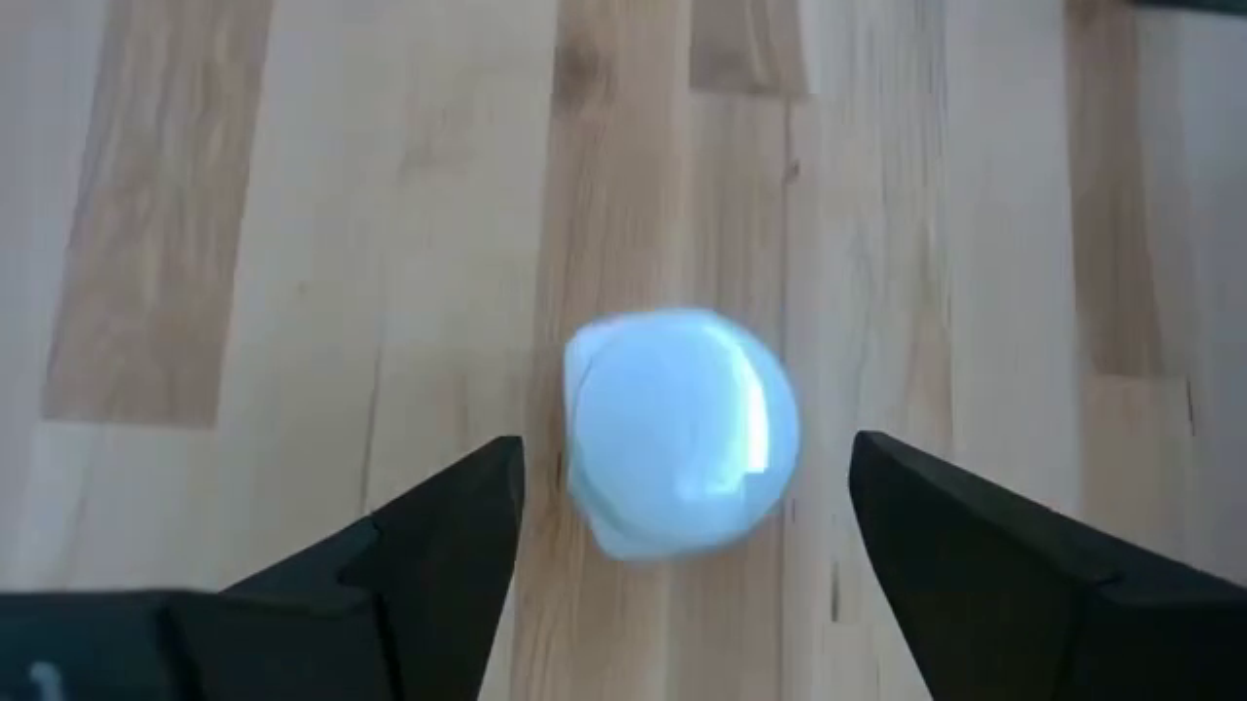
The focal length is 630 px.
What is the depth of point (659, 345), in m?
0.112
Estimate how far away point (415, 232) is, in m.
0.193
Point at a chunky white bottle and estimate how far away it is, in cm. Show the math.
Pixel: (677, 390)
Endpoints: (676, 309), (689, 552)
Size in pixels = sqrt((689 - 676)^2 + (552 - 309)^2) = 243 px
Actual size: about 4.5 cm
Depth = focal length * actual size / size in pixels = 630 * 4.5 / 243 = 11.7 cm
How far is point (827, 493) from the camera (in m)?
0.193
